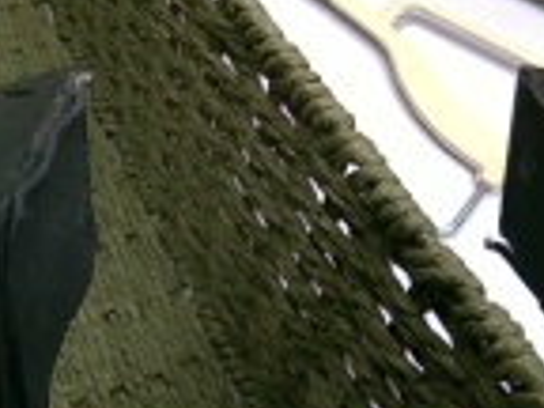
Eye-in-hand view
[INFO] point (542, 406) or point (51, 137) in front: point (51, 137)
[INFO] est. distance point (77, 319) to point (258, 9) (millimetres): 121
[INFO] point (258, 9) camera depth (millimetres): 172
[INFO] camera proximity point (77, 319) vs point (326, 96): point (326, 96)
